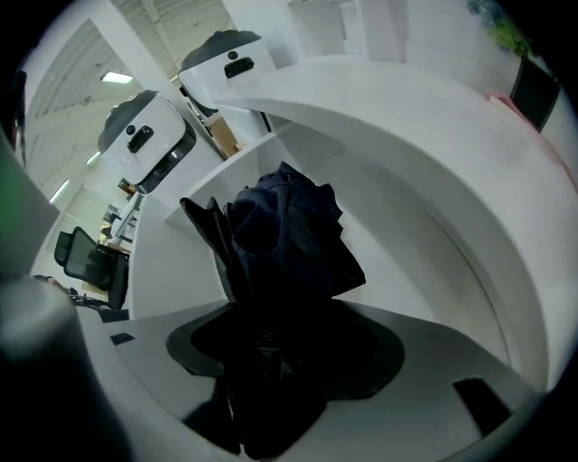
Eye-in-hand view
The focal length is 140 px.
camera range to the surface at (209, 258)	20.1 cm
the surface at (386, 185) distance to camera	17.4 cm
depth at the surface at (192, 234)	18.8 cm
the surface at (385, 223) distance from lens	15.5 cm
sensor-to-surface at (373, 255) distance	14.5 cm
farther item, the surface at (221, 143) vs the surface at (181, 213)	the surface at (221, 143)
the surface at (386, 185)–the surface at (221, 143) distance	68.2 cm
